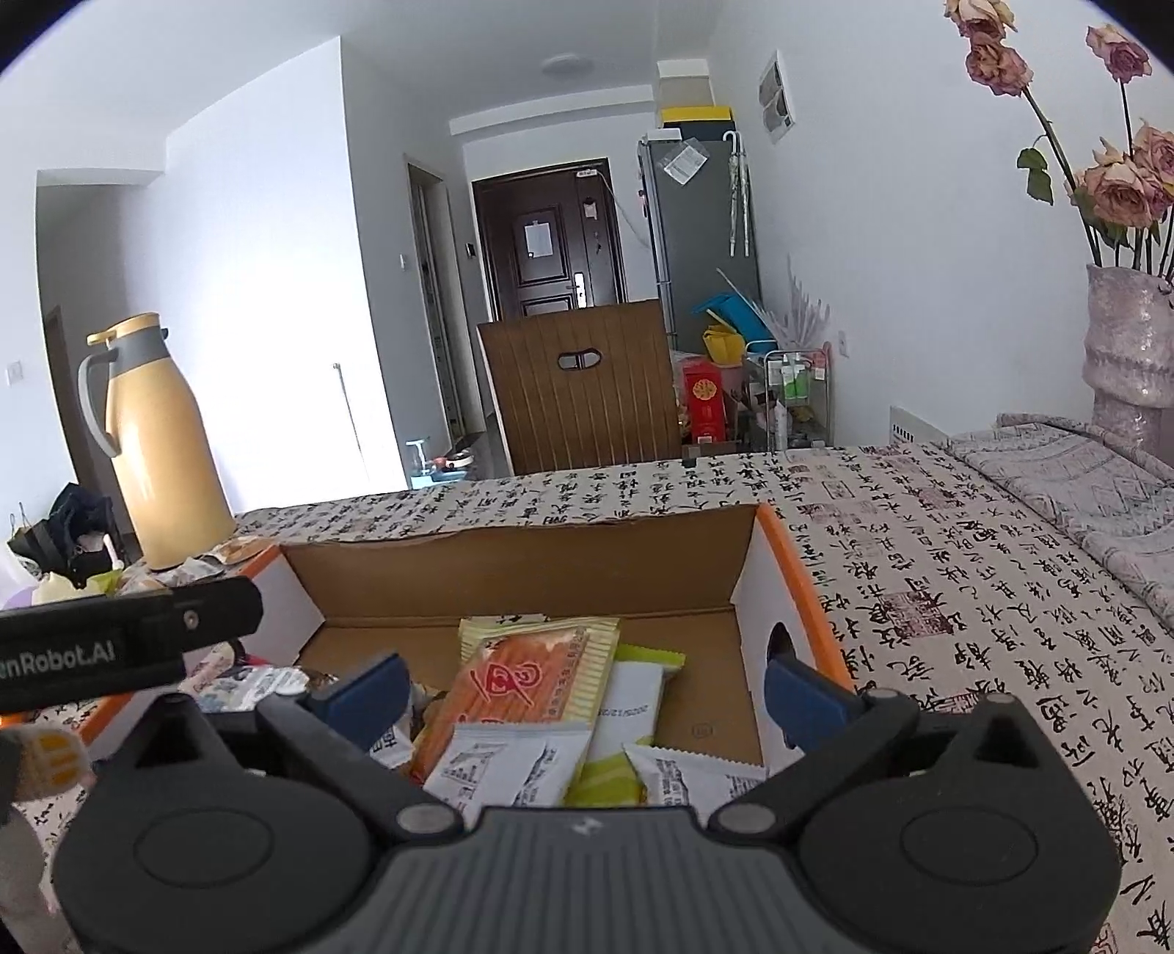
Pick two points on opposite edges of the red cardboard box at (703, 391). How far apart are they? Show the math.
Actual size: about 28.2 cm
Endpoints: (700, 359), (709, 440)
Apparent size = sqrt((709 - 700)^2 + (440 - 359)^2) = 81 px
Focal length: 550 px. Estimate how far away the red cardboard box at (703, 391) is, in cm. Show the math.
Distance from the camera = focal length * actual size / apparent size = 550 * 28.2 / 81 = 191.5 cm
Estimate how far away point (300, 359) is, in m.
2.447
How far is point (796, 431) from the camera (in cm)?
186.3
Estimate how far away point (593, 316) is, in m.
1.085
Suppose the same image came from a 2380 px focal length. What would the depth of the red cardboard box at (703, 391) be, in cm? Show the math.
Distance from the camera = focal length * actual size / apparent size = 2380 * 28.2 / 81 = 828.6 cm
